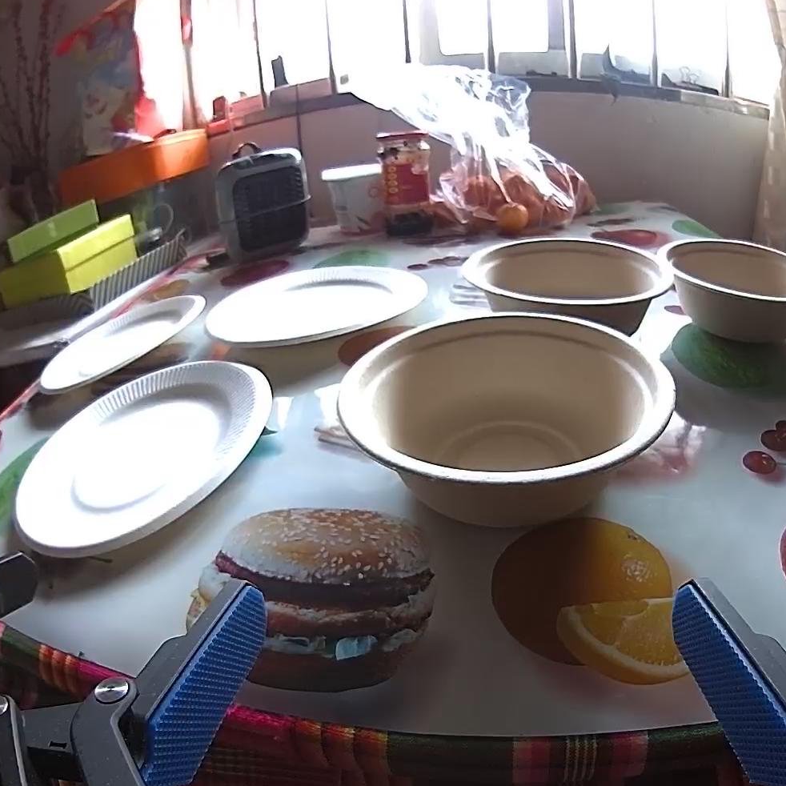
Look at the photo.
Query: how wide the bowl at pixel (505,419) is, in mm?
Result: 115 millimetres.
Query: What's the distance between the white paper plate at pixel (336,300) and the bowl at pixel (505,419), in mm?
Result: 225 millimetres.
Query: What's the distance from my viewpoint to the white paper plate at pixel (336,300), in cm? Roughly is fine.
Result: 39 centimetres.
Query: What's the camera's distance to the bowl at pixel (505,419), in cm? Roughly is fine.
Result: 24 centimetres.
